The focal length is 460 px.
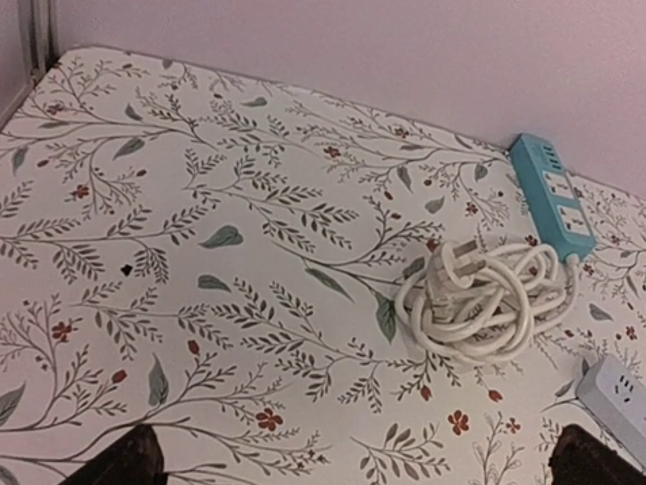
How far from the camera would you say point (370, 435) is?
0.27 m

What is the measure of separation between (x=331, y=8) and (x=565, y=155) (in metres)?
0.34

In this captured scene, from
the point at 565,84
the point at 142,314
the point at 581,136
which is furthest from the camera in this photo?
the point at 581,136

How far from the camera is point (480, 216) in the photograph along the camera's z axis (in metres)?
0.42

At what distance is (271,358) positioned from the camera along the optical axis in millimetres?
286

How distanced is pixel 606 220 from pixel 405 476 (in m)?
0.41

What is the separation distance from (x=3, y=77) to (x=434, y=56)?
438mm

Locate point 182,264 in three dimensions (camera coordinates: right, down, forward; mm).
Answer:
(-97, 16, 308)

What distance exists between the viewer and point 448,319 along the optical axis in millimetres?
311

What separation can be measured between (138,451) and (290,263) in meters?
0.25

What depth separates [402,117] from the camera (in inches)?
19.19

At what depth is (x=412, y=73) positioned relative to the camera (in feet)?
1.46

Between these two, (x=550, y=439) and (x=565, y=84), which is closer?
(x=550, y=439)

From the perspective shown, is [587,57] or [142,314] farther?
[587,57]

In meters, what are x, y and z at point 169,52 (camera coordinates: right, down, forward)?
(-0.163, -0.196, 0.438)

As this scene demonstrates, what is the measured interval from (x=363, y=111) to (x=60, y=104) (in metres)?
0.30

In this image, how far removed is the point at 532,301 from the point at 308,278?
0.20 meters

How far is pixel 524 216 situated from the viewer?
0.44 metres

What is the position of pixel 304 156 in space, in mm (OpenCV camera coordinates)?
(-17, -76, 405)

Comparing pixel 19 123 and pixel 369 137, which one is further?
pixel 369 137

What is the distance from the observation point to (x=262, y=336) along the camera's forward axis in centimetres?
29.3

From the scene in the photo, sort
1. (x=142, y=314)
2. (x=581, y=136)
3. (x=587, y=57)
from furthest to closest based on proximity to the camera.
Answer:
(x=581, y=136) → (x=587, y=57) → (x=142, y=314)

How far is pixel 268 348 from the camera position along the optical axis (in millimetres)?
289
